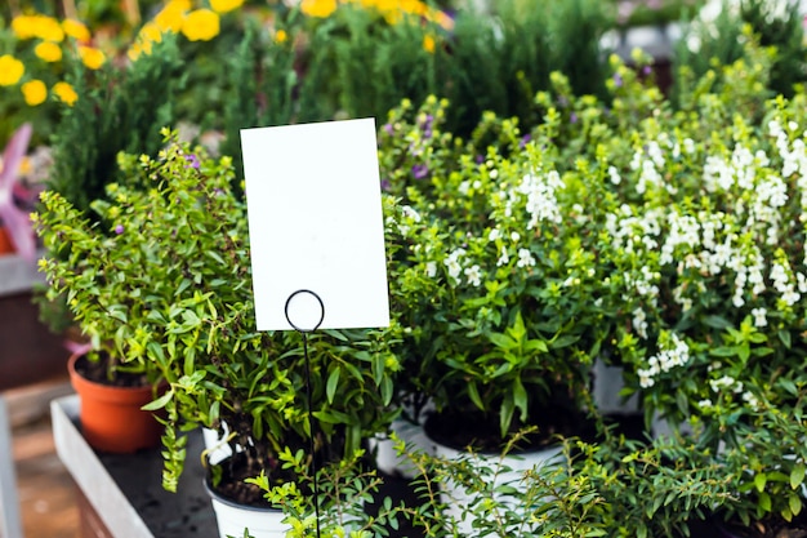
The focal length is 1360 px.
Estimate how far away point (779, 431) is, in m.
1.39
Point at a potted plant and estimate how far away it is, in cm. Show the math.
Pixel: (498, 281)
Edge pixels: (478, 127), (525, 463)
Span in pixels = √((525 − 478)² + (463 − 127)²) = 339 px
Physical span ≈ 37.3 cm
Distance from the camera = focal length × physical span / span in pixels = 1360 × 37.3 / 339 = 149.6 cm
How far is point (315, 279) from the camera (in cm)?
126.8
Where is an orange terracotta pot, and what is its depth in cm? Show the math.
Pixel: (115, 414)
Edge pixels: (67, 367), (154, 447)
Span in pixels = √((154 − 67)² + (447 − 367)²) = 118 px
Physical span ≈ 14.8 cm
Distance from the camera = focal length × physical span / span in pixels = 1360 × 14.8 / 118 = 170.6 cm
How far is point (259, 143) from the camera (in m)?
1.26
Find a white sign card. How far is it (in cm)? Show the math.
Pixel: (316, 225)
Edge pixels: (306, 124), (326, 328)
Span in pixels = √((326 − 306)² + (328 − 124)²) = 205 px
Physical span ≈ 19.0 cm
Distance from the camera = focal length × physical span / span in pixels = 1360 × 19.0 / 205 = 126.0 cm
